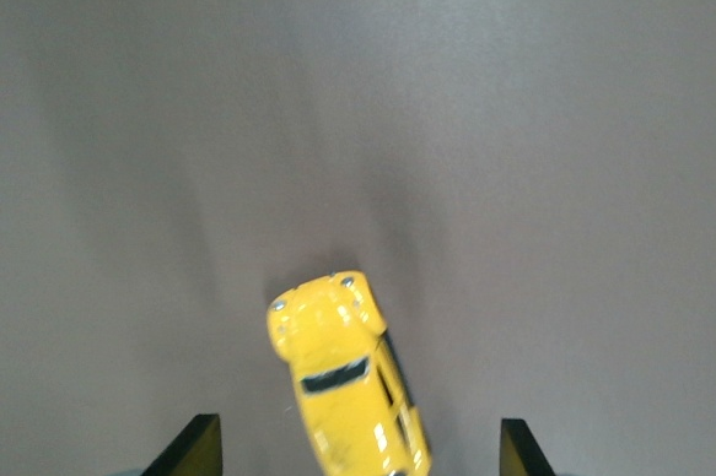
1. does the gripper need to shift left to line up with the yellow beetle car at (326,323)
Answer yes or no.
yes
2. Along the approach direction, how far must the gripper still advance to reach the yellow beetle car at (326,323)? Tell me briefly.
The yellow beetle car at (326,323): 30 millimetres.
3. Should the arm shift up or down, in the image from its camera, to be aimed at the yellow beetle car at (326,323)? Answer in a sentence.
The answer is up.
